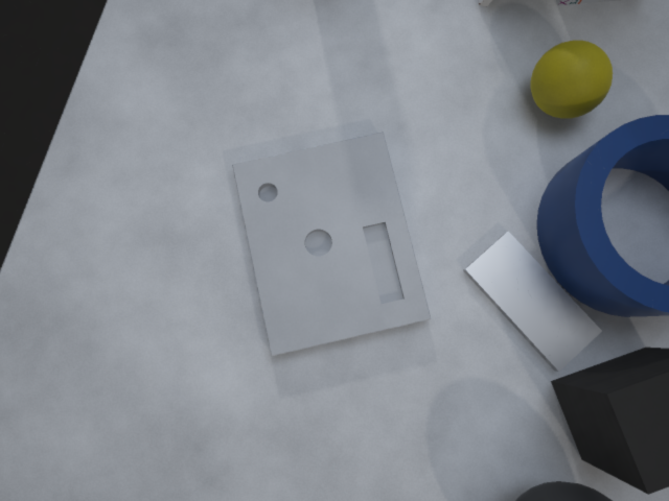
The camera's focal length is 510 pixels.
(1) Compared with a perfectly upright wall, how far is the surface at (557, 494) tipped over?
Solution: 13°
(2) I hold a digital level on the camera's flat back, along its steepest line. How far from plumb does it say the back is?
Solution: 81°
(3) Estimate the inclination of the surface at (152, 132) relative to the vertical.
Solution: 90°
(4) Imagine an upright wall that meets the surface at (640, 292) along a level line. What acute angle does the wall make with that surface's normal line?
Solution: 0°
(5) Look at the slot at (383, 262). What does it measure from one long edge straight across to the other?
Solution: 1.3 cm
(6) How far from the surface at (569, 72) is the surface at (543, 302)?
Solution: 12.6 cm
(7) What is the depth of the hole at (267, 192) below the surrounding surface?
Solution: 0.6 cm
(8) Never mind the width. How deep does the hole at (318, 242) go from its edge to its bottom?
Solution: 0.5 cm
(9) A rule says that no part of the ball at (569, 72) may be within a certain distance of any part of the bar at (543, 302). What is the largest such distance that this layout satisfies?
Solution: 7.2 cm
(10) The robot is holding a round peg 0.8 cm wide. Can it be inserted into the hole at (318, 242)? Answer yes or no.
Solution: yes
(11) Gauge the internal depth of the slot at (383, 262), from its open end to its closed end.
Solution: 0.4 cm
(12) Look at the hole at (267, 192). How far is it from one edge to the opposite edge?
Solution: 1.1 cm
